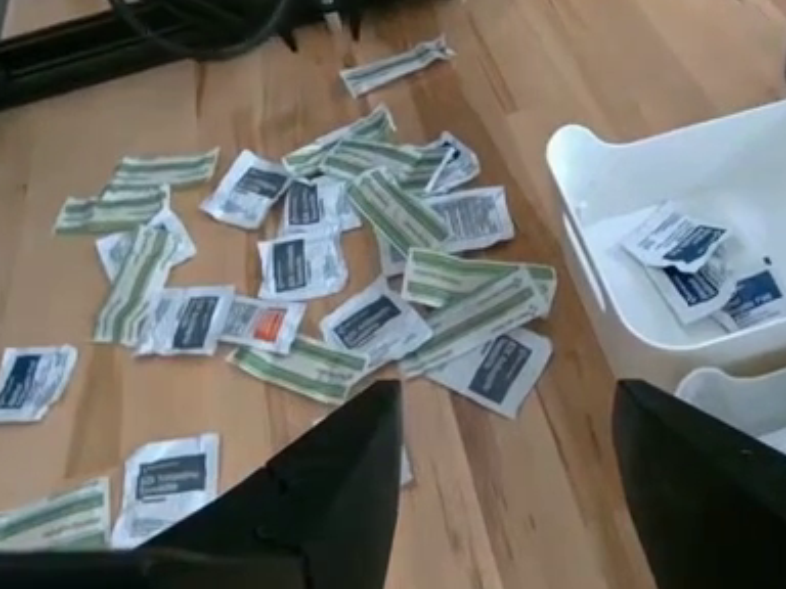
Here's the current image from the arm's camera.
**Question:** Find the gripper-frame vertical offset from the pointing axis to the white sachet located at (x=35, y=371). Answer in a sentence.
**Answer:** The TCP, moving up or down in the gripper's frame to center on the white sachet located at (x=35, y=371), needs to go 12.8 cm down.

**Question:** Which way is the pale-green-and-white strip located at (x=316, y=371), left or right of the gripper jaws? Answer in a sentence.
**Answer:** In the photo, the pale-green-and-white strip located at (x=316, y=371) is found to the left of the gripper.

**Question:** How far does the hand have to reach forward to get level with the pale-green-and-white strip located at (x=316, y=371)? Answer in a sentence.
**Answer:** For the fingertips to be even with the pale-green-and-white strip located at (x=316, y=371), the arm must advance 23.0 cm.

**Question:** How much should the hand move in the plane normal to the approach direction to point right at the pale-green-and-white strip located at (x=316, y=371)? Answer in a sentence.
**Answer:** To center the pale-green-and-white strip located at (x=316, y=371) on the tool axis, the gripper moves 8.7 cm to the left and 11.4 cm down.

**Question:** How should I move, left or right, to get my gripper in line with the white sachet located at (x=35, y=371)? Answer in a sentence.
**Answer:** Relative to the gripper, the white sachet located at (x=35, y=371) is on the left.

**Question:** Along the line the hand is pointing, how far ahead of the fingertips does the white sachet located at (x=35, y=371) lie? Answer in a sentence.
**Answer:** The gripper's remaining advance to be level with the white sachet located at (x=35, y=371) is 25.5 cm.

